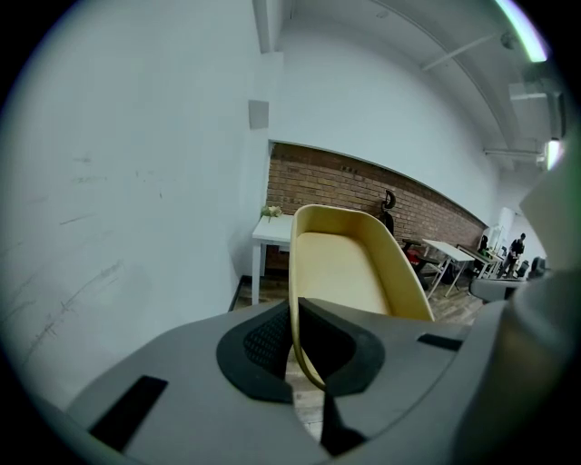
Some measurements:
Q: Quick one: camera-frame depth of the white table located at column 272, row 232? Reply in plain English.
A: Along the camera's viewing axis, the white table located at column 272, row 232 is 88.0 centimetres out.
